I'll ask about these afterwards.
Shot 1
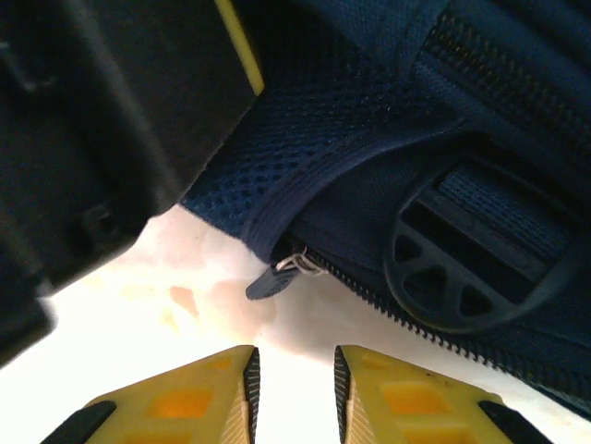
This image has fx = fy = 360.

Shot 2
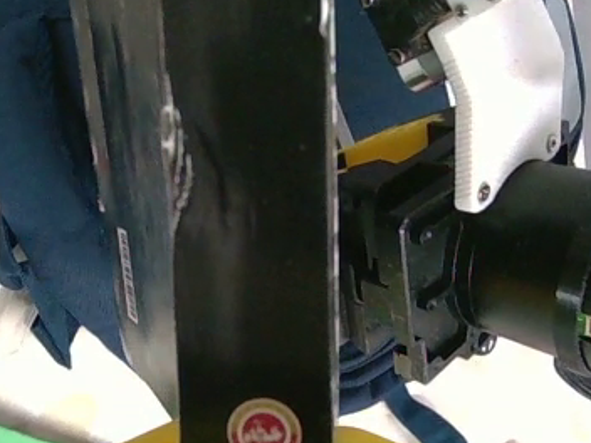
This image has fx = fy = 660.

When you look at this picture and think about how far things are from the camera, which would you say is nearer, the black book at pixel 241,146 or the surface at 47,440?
The black book at pixel 241,146.
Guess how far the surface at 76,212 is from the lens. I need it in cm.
23.9 cm from the camera.
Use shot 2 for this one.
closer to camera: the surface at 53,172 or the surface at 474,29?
That's the surface at 474,29.
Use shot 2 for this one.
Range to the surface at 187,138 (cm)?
Somewhere near 5.4 cm.
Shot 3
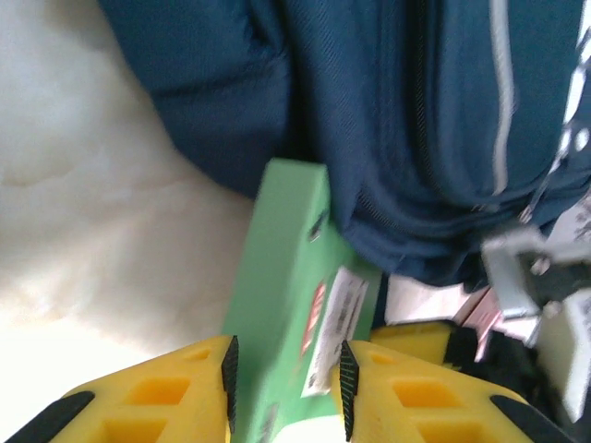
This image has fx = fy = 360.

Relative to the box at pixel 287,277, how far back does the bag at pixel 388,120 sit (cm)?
About 3.6 cm further away.
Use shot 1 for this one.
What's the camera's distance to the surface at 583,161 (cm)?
It's about 6.3 cm away.
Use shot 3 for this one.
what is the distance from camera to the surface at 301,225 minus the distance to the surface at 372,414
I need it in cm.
It's 3.7 cm deeper.
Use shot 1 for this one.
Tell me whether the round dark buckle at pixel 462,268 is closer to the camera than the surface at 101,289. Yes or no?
yes
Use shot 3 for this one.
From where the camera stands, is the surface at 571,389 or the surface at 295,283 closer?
The surface at 295,283 is closer to the camera.
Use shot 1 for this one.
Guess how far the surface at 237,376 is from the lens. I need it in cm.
7.3 cm from the camera.
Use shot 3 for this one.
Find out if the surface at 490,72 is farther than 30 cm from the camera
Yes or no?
no
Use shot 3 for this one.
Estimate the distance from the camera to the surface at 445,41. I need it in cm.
The surface at 445,41 sits about 12.2 cm away.
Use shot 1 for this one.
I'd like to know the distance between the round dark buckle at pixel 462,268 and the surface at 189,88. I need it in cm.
Straight line: 6.4 cm.
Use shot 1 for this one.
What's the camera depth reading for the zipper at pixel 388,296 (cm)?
It's roughly 8.1 cm from the lens.
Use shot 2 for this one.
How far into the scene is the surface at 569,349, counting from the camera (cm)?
18.4 cm from the camera.
